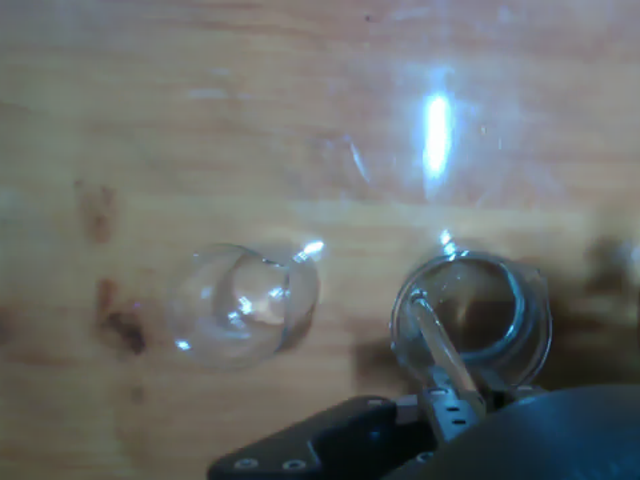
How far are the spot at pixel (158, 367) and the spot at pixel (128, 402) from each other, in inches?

1.3 inches

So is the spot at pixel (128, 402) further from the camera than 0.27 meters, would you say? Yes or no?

yes

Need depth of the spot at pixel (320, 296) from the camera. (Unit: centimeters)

42.9 centimeters

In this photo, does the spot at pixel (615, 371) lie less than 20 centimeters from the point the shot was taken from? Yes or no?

no

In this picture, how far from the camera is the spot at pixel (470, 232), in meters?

0.418 meters

